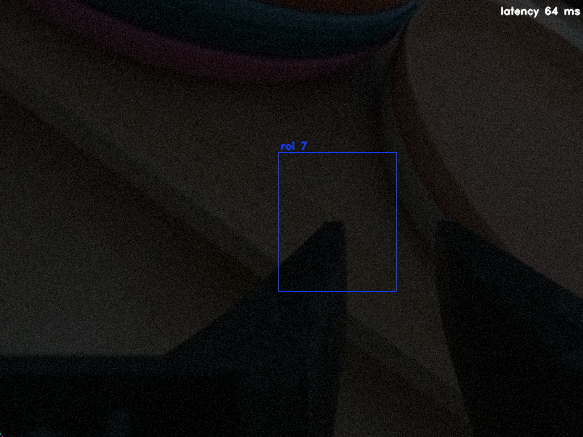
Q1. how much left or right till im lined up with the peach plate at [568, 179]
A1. Something like 93 millimetres right.

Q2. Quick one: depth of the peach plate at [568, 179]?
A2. It's 256 millimetres away.

